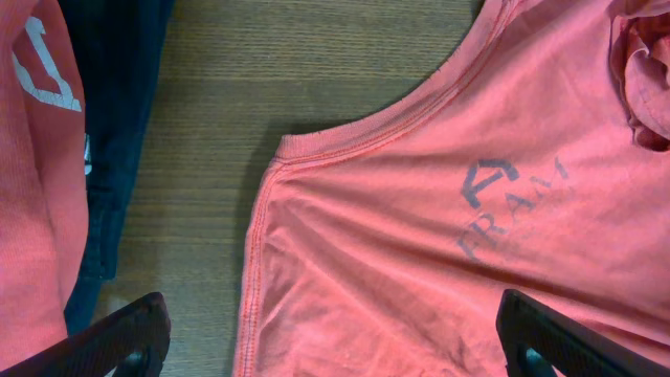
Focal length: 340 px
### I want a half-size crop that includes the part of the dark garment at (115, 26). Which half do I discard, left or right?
right

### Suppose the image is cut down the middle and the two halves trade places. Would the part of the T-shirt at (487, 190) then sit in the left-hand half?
yes

